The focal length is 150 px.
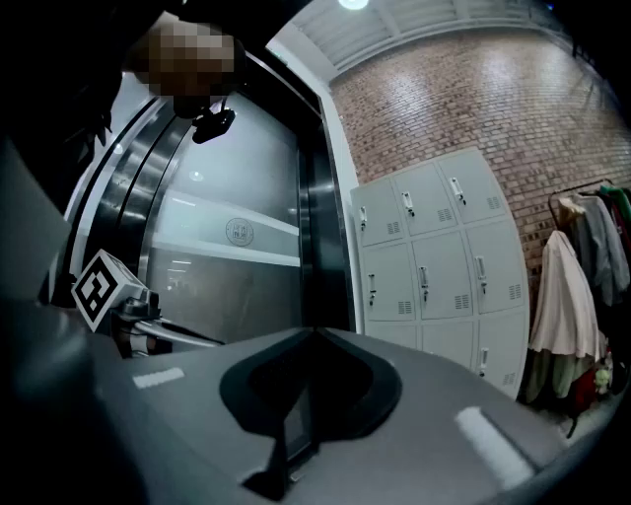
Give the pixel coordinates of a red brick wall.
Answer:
(473, 109)

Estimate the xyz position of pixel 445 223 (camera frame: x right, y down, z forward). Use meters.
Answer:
(0.678, -0.148, 0.636)

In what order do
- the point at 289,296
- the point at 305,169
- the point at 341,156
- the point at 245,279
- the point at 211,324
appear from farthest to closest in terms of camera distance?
the point at 341,156 → the point at 305,169 → the point at 289,296 → the point at 245,279 → the point at 211,324

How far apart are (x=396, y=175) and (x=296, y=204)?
687mm

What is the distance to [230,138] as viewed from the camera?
62.8 cm

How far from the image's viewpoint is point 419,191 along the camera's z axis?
0.742 metres

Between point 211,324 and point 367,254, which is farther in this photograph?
point 367,254

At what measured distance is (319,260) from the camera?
879 millimetres

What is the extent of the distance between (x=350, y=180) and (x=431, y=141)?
38.23 inches

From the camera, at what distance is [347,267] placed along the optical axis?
0.792 m

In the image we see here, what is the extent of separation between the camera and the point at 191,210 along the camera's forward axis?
1.502 ft

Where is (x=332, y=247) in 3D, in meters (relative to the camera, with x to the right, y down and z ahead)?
(0.092, -0.025, 0.839)

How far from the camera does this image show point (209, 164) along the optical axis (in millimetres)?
532

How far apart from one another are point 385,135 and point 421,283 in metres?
1.687

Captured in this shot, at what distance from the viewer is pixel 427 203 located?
70.7cm

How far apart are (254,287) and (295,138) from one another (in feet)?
4.056

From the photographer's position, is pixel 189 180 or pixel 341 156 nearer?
pixel 189 180

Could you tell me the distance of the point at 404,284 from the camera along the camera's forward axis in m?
0.727
